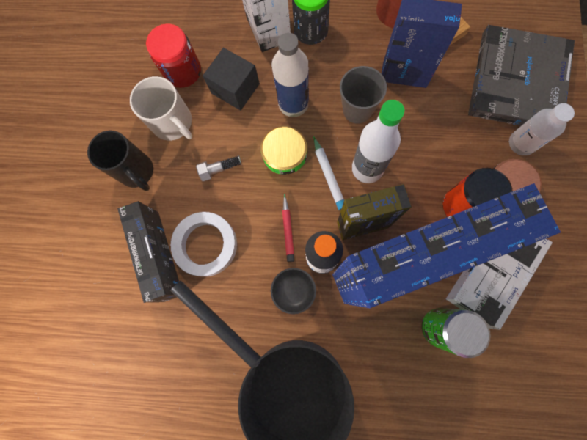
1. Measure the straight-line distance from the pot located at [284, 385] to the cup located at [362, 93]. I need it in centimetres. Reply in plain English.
The pot located at [284, 385] and the cup located at [362, 93] sit about 54.7 cm from each other.
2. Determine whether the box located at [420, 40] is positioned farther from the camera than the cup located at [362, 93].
Nope
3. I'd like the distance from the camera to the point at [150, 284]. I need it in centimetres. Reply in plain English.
The range from the camera to the point at [150, 284] is 62.5 cm.
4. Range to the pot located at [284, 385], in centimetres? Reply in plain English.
The camera is separated from the pot located at [284, 385] by 66.8 cm.
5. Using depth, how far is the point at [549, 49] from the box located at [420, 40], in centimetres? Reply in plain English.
The real-world distance between the point at [549, 49] and the box located at [420, 40] is approximately 29.6 cm.
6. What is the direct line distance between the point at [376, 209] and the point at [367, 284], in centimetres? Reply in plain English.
The actual distance between the point at [376, 209] and the point at [367, 284] is close to 18.2 cm.
